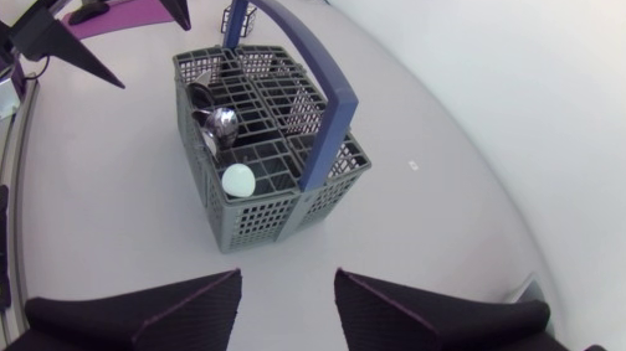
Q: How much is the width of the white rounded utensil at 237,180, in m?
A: 0.024 m or so.
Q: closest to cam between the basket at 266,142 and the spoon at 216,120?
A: the spoon
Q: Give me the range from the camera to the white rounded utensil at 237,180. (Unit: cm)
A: It's roughly 19.3 cm from the lens.
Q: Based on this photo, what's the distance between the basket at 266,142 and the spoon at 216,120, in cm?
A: They're about 5.1 cm apart.
